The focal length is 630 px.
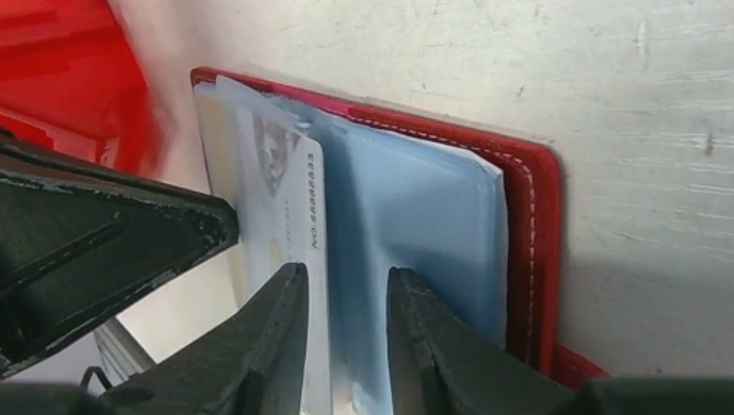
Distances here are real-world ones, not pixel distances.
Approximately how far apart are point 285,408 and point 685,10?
8.5 cm

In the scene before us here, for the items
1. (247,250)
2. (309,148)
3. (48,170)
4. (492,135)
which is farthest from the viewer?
(247,250)

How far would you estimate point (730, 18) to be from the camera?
80mm

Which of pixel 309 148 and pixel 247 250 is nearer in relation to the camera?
pixel 309 148

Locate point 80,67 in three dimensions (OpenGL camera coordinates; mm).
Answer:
(-126, 62, -274)

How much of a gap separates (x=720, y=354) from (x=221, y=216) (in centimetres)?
15.2

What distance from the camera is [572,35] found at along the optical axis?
0.10m

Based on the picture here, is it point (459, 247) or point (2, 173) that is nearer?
point (459, 247)

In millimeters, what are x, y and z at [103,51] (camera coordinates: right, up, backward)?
(-120, 71, -283)

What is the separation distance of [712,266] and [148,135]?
0.27 meters

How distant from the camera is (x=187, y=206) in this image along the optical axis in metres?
0.20

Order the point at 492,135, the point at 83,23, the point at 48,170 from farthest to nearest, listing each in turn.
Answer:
the point at 83,23
the point at 48,170
the point at 492,135

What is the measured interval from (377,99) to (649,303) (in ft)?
0.24

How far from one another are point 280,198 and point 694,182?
115 mm

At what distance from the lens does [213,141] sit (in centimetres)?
21.5

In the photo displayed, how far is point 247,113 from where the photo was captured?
0.18 metres

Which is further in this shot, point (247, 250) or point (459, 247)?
point (247, 250)

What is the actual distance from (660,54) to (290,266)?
0.281 feet

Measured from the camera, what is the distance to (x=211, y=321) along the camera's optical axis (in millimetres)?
334

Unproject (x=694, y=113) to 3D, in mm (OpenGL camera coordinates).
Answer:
(46, 13, -88)

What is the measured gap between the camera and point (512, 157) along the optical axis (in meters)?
0.12

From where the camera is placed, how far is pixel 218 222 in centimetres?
20.8

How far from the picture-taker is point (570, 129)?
0.11 meters
